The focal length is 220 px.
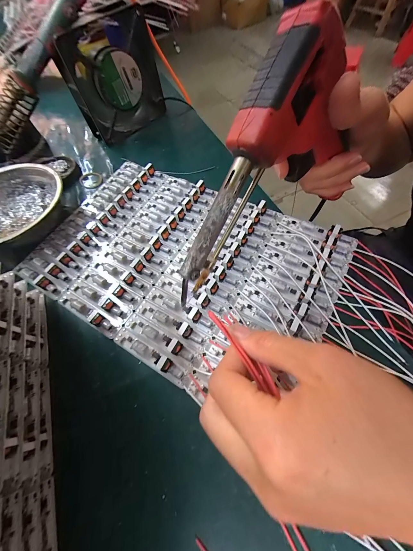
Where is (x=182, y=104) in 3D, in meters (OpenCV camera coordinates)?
(-0.040, -0.291, 0.380)

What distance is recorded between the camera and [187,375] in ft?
0.575

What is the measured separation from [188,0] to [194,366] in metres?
0.701

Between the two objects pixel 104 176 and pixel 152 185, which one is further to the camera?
pixel 104 176

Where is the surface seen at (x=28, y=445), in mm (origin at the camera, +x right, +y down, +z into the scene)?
(-117, 112, 147)

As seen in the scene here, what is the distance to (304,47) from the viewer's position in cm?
11.8

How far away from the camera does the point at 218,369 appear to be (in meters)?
0.120

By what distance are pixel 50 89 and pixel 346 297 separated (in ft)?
2.558

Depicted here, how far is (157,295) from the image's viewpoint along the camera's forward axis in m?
0.210

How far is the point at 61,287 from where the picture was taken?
0.750 ft

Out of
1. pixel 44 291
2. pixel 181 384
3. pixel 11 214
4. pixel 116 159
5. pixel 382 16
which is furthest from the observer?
pixel 382 16

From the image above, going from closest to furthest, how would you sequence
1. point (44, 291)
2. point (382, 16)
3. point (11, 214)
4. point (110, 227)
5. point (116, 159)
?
point (44, 291) → point (110, 227) → point (11, 214) → point (116, 159) → point (382, 16)

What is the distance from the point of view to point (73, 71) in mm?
293

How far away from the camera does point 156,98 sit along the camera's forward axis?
35.4cm

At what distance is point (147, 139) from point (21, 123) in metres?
0.166

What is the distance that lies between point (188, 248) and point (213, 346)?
0.336ft

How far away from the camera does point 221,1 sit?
1.479 m

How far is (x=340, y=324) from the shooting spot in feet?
0.588

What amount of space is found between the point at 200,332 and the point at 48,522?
153 millimetres

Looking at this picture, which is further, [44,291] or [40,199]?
[40,199]

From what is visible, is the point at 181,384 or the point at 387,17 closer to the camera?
the point at 181,384

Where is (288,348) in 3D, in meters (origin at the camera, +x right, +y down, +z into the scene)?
(0.042, 0.037, 0.113)

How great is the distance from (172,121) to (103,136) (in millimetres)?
112
